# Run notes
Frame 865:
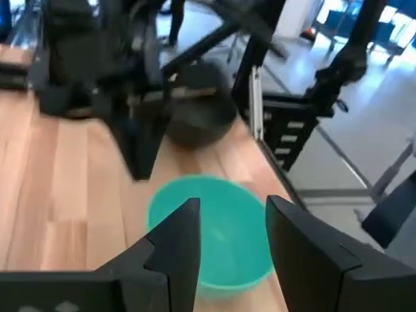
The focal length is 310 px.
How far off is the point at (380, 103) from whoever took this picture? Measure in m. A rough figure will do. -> 3.6 meters
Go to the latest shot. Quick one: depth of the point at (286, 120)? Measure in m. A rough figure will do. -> 0.8 meters
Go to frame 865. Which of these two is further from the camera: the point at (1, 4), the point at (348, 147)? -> the point at (348, 147)
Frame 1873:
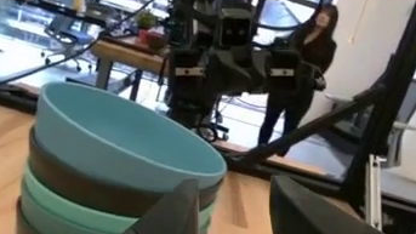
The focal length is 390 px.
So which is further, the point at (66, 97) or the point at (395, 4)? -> the point at (395, 4)
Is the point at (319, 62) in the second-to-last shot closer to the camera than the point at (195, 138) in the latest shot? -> nope
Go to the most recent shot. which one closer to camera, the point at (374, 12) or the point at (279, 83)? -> the point at (279, 83)
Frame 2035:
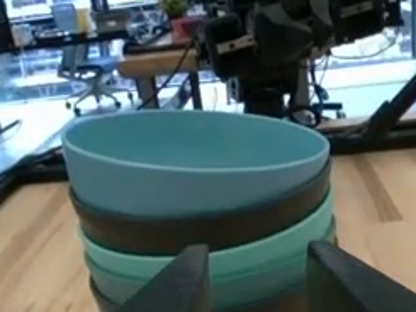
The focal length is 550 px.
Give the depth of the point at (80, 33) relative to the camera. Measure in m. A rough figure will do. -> 4.7 meters
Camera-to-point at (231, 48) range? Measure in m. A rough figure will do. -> 0.6 meters
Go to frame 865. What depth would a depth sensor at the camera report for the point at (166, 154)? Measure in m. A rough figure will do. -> 0.5 meters
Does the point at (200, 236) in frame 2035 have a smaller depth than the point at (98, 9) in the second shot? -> yep
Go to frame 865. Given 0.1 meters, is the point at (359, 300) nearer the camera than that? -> yep
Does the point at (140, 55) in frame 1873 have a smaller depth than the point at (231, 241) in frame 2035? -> nope
